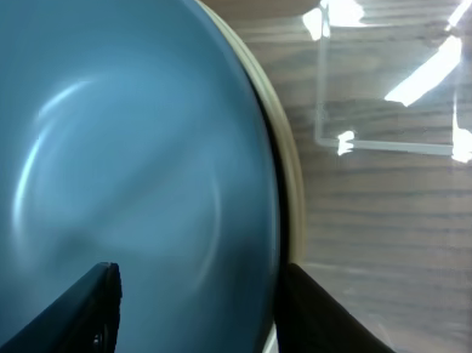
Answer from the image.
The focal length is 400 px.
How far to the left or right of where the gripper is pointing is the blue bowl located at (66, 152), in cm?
left 5.7cm

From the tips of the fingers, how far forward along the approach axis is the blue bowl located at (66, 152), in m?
0.089m

